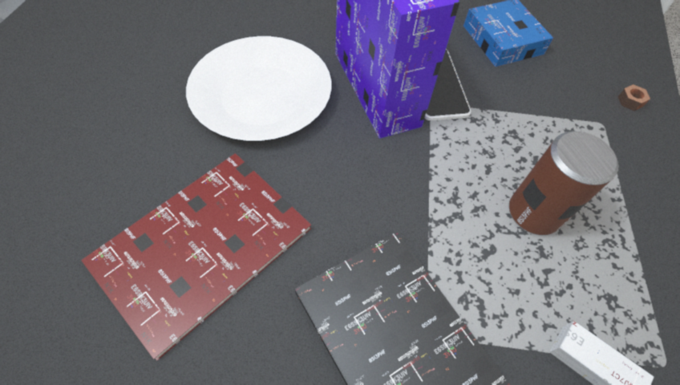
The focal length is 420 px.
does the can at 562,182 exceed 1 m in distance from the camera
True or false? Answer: False
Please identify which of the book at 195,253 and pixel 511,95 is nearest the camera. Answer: book at 195,253
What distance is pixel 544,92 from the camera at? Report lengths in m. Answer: 0.634
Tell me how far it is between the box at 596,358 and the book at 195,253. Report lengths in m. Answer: 0.428
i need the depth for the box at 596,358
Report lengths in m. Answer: 0.412
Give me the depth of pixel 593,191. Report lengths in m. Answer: 0.417
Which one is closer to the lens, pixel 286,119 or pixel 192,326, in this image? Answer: pixel 192,326
